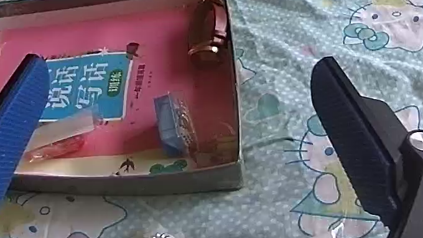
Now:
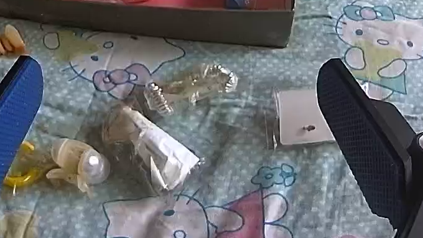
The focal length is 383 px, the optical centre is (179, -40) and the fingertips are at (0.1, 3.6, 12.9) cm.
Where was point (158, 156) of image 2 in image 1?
out of view
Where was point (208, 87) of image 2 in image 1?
out of view
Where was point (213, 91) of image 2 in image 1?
out of view
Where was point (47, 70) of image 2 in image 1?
out of view
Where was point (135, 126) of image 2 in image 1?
out of view
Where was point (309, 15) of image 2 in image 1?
[266, 141]
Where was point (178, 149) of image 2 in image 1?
out of view
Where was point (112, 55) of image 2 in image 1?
[50, 223]
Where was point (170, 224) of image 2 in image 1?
out of view
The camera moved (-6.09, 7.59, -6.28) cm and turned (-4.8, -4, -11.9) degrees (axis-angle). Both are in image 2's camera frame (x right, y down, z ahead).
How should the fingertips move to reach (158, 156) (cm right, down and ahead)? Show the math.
In image 1: out of view, so can't triangulate
Depth ≈ 22.2 cm
Right of the camera ≈ -1.4 cm
Down from the camera ≈ 12.5 cm
From the fingertips = (right, down, depth) - fingertips = (-1.4, 12.5, 22.2) - (0.1, 3.6, 12.9) = (-1.5, 8.9, 9.3) cm
Between the fingers? no
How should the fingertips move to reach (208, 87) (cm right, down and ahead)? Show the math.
In image 1: out of view, so can't triangulate
Depth ≈ 26.6 cm
Right of the camera ≈ 2.1 cm
Down from the camera ≈ 9.1 cm
From the fingertips = (right, down, depth) - fingertips = (2.1, 9.1, 26.6) - (0.1, 3.6, 12.9) = (2.0, 5.5, 13.7) cm
Between the fingers? no
